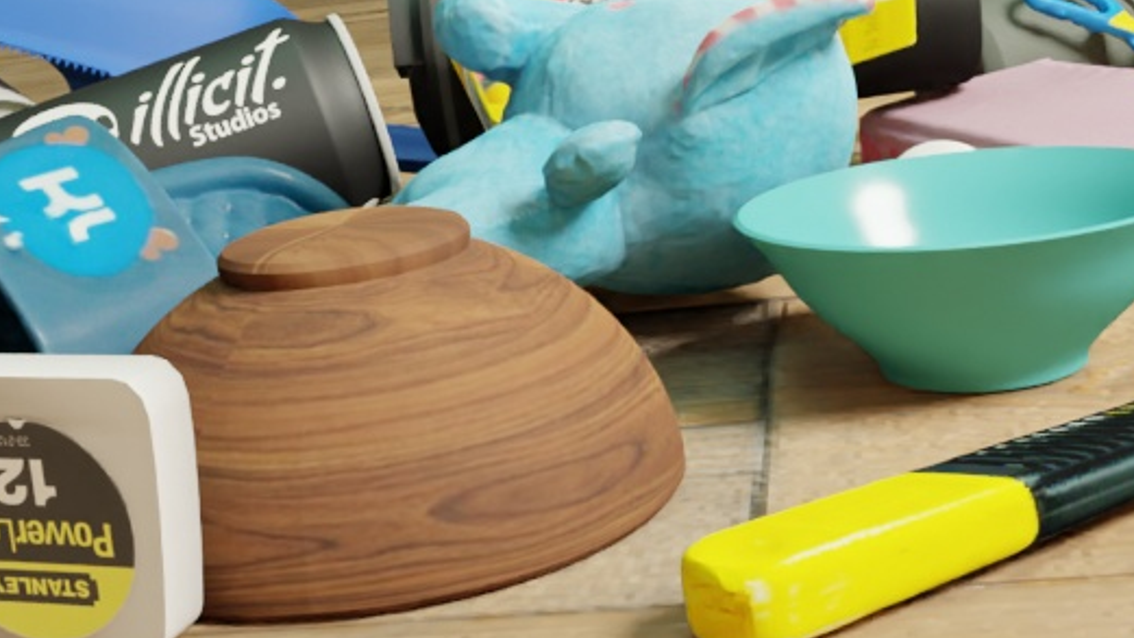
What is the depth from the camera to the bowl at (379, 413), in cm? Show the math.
Edge pixels: (200, 535), (679, 416)
Real size parallel to the image plane ≈ 11.8 cm
Apparent size = sqrt((679 - 200)^2 + (535 - 416)^2) = 494 px
Focal length ≈ 2000 px
Depth = focal length * real size / apparent size = 2000 * 11.8 / 494 = 47.8 cm
